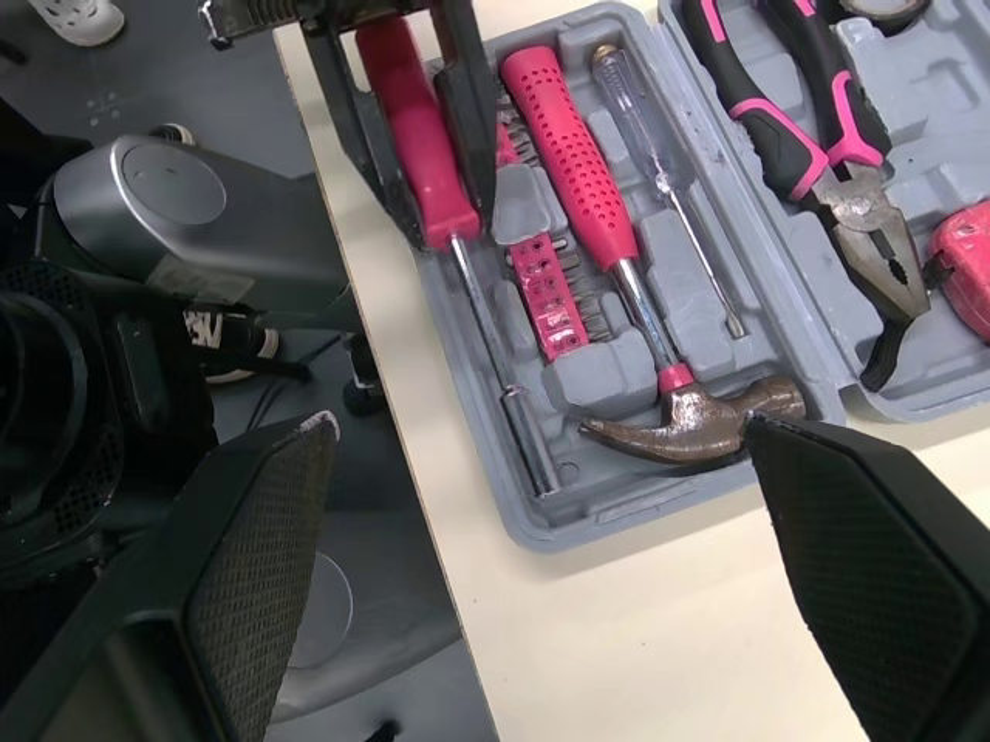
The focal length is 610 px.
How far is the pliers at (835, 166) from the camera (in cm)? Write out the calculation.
Actual size ≈ 4.5 cm
Opposite edges: (779, 195), (888, 140)
Size in pixels = √((888 − 779)² + (195 − 140)²) = 122 px
Distance from the camera = focal length × actual size ÷ size in pixels = 610 × 4.5 ÷ 122 = 22.5 cm
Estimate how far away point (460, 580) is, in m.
0.21
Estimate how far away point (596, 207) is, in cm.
22.5
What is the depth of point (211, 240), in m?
0.33
